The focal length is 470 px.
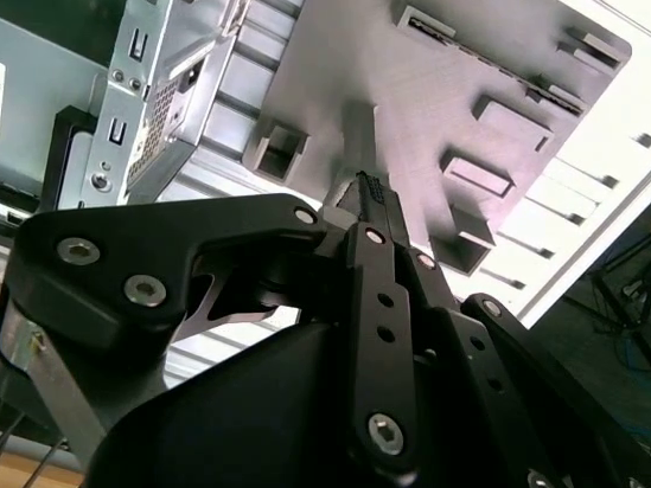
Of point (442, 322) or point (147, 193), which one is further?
point (147, 193)

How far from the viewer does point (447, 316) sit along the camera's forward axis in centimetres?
10.0

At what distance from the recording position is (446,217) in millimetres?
393

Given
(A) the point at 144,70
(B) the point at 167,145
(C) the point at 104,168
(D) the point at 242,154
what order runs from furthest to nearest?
(D) the point at 242,154 → (B) the point at 167,145 → (C) the point at 104,168 → (A) the point at 144,70

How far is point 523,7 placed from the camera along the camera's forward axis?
303 millimetres

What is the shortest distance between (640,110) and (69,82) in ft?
1.23

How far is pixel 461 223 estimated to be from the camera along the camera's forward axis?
36.7 cm

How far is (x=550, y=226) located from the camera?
0.40 metres

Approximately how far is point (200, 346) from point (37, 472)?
0.35 m

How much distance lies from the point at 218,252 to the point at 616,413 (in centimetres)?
209.3

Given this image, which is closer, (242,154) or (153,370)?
(153,370)

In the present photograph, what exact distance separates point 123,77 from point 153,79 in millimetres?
11

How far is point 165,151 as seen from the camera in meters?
0.34

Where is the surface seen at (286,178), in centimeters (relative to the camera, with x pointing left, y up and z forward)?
(2.8, 4.8, 33.9)

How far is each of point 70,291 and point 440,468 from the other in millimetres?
61

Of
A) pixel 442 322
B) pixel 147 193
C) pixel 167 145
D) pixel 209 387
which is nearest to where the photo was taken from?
pixel 209 387

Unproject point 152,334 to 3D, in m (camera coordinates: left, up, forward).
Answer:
(0.026, -0.014, 0.071)

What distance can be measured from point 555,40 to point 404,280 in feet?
0.91

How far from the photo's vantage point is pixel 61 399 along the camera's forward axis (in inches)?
2.88

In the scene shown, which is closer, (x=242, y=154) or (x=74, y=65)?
(x=74, y=65)

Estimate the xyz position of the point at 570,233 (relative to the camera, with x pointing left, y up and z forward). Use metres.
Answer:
(-0.214, 0.009, 0.402)

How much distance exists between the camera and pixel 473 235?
35.7cm

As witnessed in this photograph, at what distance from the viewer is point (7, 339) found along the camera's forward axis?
0.08m
